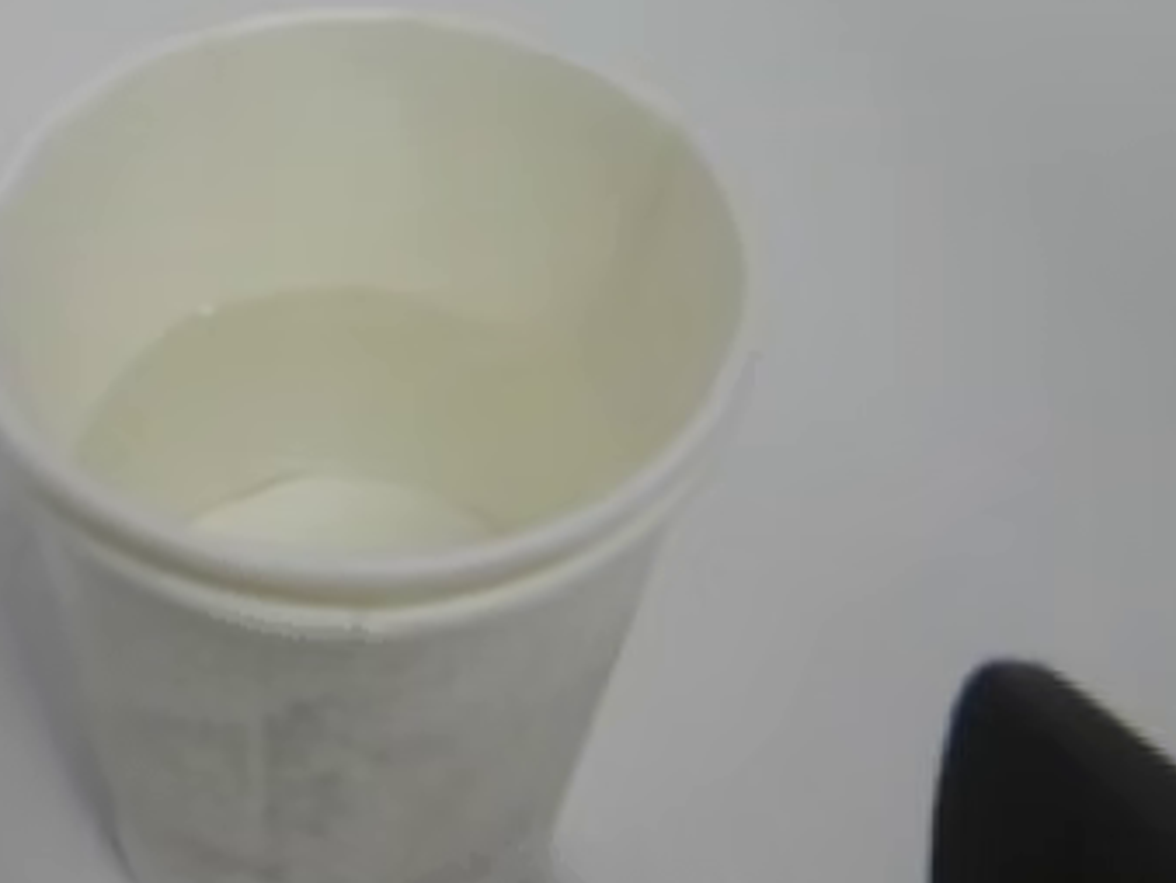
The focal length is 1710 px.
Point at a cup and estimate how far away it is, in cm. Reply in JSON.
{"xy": [360, 304], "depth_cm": 19.7}
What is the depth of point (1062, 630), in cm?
22.1
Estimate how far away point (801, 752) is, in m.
0.20
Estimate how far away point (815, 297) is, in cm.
27.0
